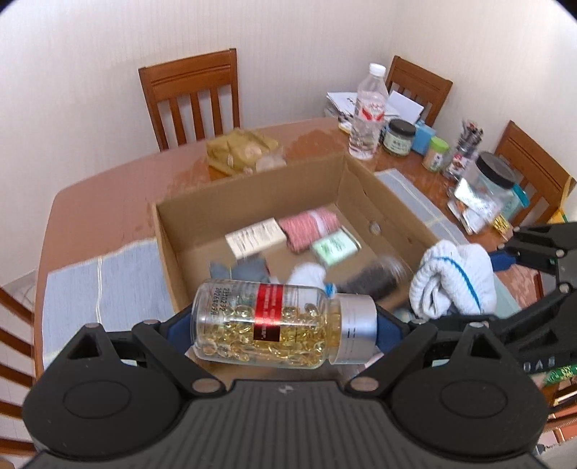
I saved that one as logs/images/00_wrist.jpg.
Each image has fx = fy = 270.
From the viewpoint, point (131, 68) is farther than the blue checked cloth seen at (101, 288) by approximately 36.3 centimeters.
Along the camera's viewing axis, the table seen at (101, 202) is 41.2 centimeters out.
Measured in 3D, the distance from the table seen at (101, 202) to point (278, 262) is 35.5 centimeters.
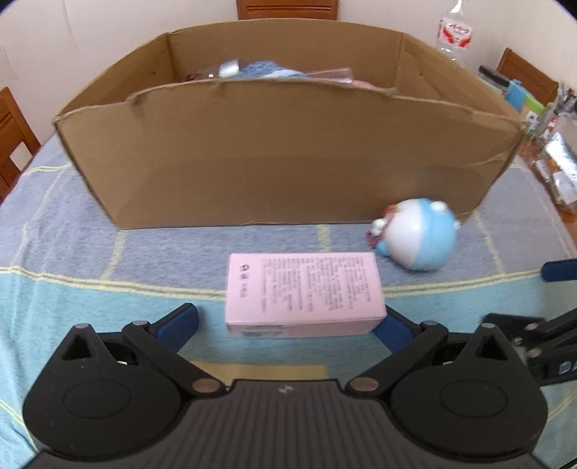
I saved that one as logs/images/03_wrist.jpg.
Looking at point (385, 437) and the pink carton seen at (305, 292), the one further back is the pink carton seen at (305, 292).
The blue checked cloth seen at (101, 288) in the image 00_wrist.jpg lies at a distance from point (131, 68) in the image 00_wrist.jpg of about 80.7 centimeters.
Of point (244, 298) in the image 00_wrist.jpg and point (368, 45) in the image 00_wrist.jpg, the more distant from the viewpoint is point (368, 45) in the image 00_wrist.jpg.
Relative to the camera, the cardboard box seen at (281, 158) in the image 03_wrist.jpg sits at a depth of 12.6 centimeters.
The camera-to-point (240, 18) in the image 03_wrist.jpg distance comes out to 67.4 centimeters.
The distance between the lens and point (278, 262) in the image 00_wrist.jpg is 35.9 centimeters.
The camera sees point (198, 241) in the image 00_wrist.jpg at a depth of 35.0 centimeters.
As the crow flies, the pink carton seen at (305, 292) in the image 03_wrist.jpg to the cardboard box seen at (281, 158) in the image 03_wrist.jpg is 6.4 centimeters.
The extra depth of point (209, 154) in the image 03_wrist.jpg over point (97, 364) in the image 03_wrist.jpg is 6.6 centimeters.
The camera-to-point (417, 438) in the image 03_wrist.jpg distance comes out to 3.9 centimeters.
